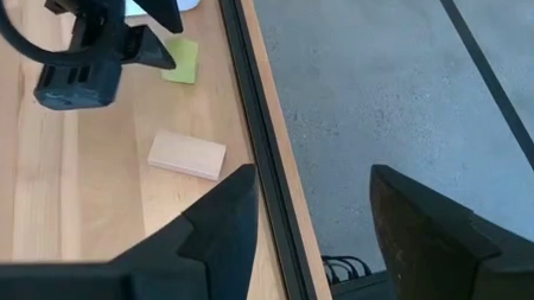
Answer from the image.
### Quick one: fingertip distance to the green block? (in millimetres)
288 mm

